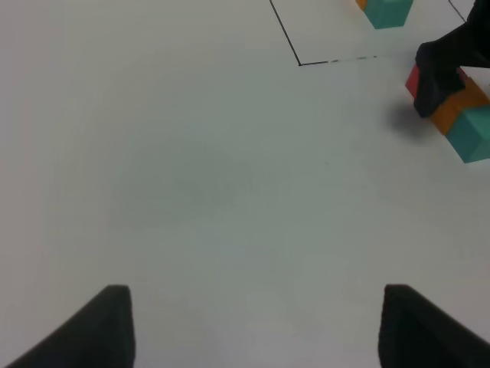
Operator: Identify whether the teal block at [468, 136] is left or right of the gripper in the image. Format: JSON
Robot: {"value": "right"}
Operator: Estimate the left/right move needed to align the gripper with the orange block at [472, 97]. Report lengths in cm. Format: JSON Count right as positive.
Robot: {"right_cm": 21}
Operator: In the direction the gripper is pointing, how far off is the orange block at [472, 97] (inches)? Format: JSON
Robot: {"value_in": 14}
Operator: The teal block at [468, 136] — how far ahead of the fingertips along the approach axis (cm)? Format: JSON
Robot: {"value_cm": 32}
